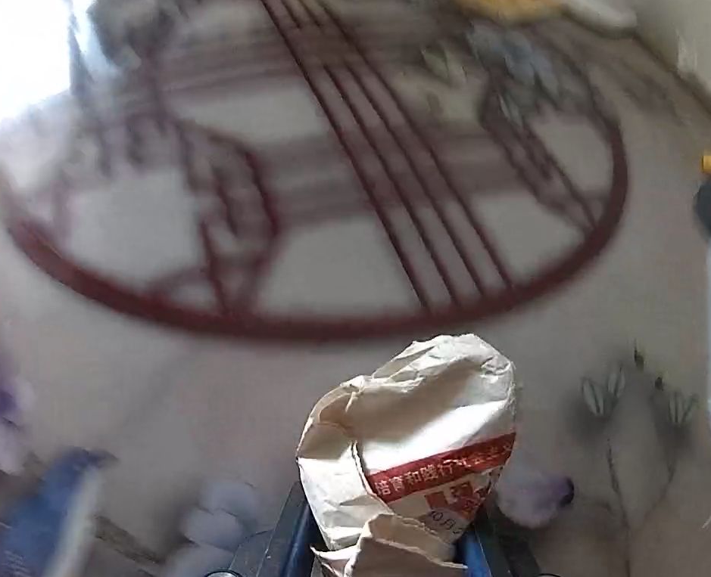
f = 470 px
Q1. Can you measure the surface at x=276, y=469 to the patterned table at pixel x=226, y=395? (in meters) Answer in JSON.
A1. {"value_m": 0.033}

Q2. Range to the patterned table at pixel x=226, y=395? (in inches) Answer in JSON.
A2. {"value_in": 6.5}

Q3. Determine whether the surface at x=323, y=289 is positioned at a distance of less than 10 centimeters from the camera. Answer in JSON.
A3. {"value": false}

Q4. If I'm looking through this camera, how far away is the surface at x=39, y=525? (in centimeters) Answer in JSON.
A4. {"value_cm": 12.8}

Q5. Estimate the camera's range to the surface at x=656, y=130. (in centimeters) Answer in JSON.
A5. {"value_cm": 32.5}

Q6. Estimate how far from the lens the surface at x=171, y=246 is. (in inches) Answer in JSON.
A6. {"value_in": 7.7}

